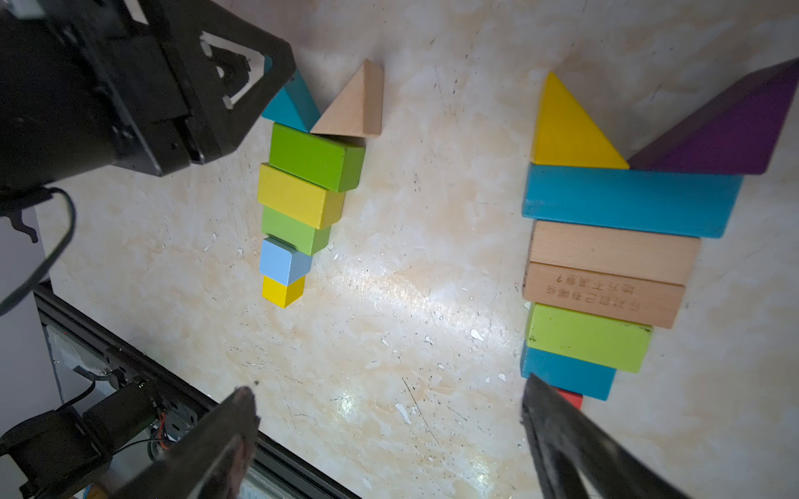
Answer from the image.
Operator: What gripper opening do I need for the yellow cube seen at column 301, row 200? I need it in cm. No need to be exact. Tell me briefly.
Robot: Close to 3 centimetres.
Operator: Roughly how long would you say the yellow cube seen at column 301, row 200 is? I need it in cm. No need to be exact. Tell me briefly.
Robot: Best guess, 7 centimetres.
